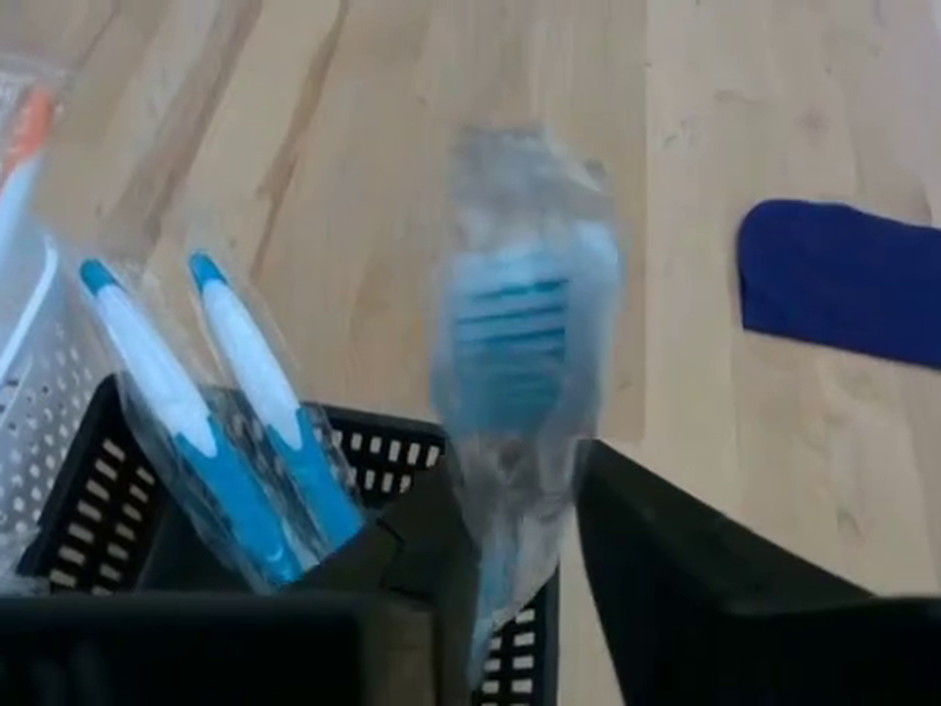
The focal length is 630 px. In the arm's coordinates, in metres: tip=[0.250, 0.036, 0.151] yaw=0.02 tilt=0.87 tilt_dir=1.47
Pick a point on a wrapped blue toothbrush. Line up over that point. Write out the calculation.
Wrapped blue toothbrush: at (510, 373)
Where the gripper would land: (524, 462)
Error right in the image ~ -0.008 m
Error up in the image ~ 0.005 m
Image right, in the arm's axes = (cos(yaw), sin(yaw)) = (cos(0.02), sin(0.02)) = (1.000, 0.020)
Image up, in the arm's axes = (-sin(yaw), cos(yaw)) = (-0.020, 1.000)
Move = error right * image right + error up * image up = -0.008 * (1.000, 0.020) + 0.005 * (-0.020, 1.000) = (-0.008, 0.005) m
Target = tip + move = (0.250, 0.036) + (-0.008, 0.005) = (0.242, 0.041) m
Distance to move = sqrt((-0.008)**2 + 0.005**2) = 0.009 m
Lined up before the move (within 0.02 m)? 0.009 < 0.02, so yes
